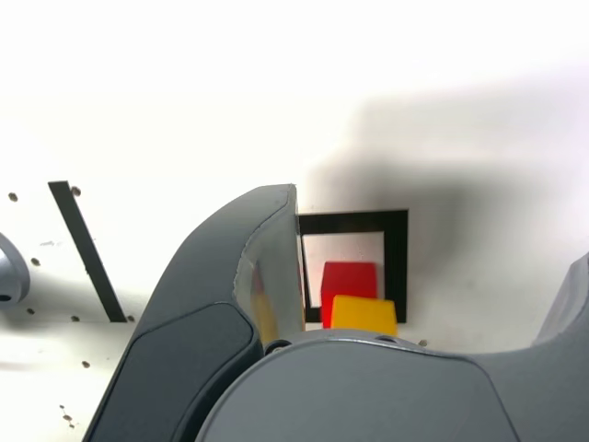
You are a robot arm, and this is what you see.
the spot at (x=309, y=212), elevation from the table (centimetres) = 0
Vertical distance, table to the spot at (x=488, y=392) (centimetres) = 21
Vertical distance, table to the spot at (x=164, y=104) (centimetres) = 0
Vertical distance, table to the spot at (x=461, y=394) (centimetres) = 21
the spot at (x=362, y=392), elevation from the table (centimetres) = 21
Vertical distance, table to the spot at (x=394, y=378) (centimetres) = 21
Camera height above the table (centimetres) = 25
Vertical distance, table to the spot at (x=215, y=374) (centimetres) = 20
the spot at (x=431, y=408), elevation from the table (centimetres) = 21
